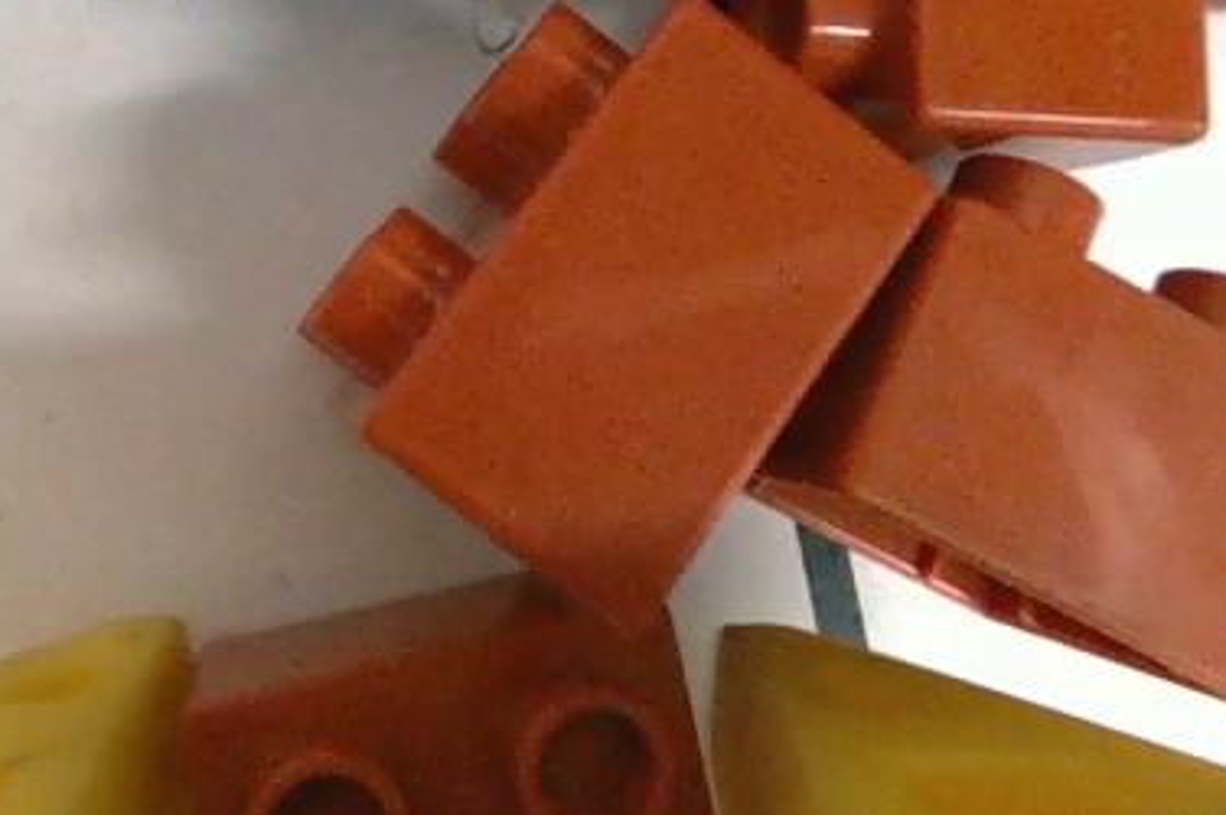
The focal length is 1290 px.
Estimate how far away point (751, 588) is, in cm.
10.2
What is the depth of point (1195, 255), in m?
0.11
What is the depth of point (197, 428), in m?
0.10
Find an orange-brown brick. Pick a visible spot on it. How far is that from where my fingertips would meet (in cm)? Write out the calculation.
Where the fingertips would meet: pixel (450, 685), depth ≈ 9.4 cm
Orange-brown brick: pixel (448, 787), depth ≈ 7.9 cm
Forward = object depth - fingertip depth = 7.9 - 9.4 = -1.5 cm
Right of the fingertips ≈ 0.0 cm
Down from the fingertips ≈ 0.1 cm
Distance = sqrt(forward^2 + right^2 + down^2) = sqrt((-1.5)^2 + 0.0^2 + 0.1^2) = 1.5 cm
